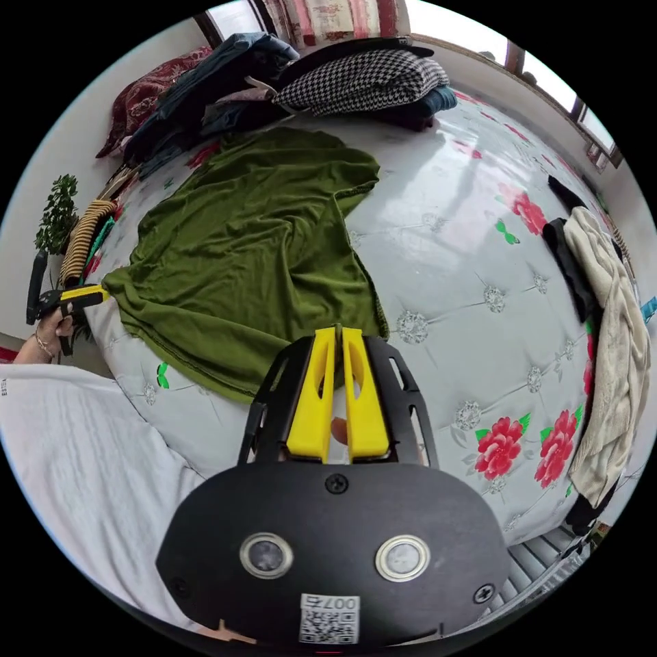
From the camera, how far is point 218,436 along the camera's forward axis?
0.182 m

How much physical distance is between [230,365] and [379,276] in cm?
18.2

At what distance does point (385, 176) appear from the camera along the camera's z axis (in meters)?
0.218

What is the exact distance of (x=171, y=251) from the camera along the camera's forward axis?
0.239 m

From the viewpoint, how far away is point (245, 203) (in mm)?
226

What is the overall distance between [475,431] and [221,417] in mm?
281

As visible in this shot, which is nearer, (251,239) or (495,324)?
(495,324)

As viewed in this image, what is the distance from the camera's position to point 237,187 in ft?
0.784

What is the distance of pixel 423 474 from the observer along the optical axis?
44mm

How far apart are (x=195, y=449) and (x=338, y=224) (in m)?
0.315

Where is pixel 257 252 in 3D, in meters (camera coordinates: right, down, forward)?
(-0.083, -0.099, 0.210)

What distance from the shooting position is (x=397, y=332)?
0.181 meters

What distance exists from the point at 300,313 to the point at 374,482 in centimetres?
16.3

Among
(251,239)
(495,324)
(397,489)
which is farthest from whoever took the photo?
(251,239)

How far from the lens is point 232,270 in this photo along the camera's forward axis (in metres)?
0.211

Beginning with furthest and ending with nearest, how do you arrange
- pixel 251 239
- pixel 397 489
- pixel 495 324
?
pixel 251 239, pixel 495 324, pixel 397 489

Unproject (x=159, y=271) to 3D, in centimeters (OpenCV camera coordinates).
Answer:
(-28.0, -10.6, 23.7)

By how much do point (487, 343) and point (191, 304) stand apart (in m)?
0.359

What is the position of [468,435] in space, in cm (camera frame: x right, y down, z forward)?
(15.1, 10.7, 15.7)

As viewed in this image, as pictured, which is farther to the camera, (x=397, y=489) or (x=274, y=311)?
(x=274, y=311)

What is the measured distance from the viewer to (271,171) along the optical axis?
233mm

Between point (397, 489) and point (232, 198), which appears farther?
point (232, 198)

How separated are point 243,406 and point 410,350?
0.592 feet
